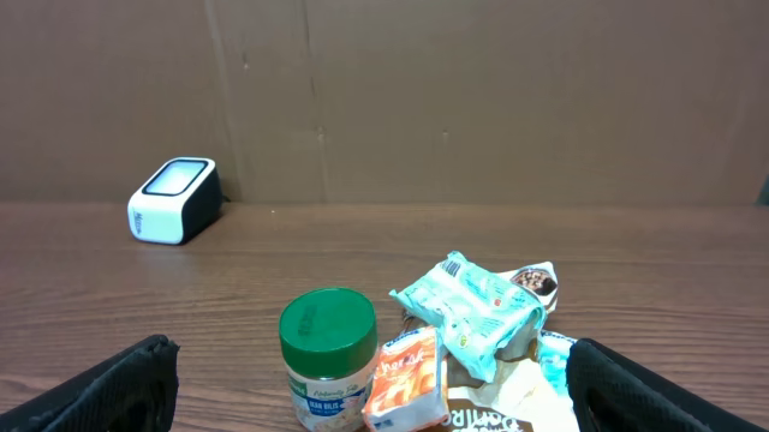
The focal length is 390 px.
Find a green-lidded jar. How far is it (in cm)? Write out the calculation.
Position in the image: (329, 343)
Opposite edges: (286, 364), (376, 356)
Span in pixels = √((376 - 286)² + (364 - 356)²) = 90 px
Actual span ≈ 5.8 cm
Distance = focal length · actual span / span in pixels = 390 · 5.8 / 90 = 25.1 cm
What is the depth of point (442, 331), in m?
0.285
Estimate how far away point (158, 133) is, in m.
0.631
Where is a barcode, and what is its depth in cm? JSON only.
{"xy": [449, 265], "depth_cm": 34.0}
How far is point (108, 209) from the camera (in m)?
0.661
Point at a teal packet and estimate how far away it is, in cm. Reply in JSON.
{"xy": [484, 311], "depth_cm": 28.7}
